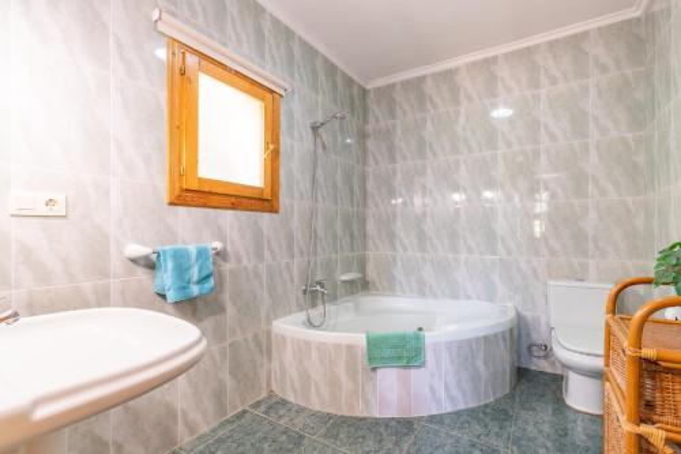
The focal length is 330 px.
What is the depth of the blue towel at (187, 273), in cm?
161.9
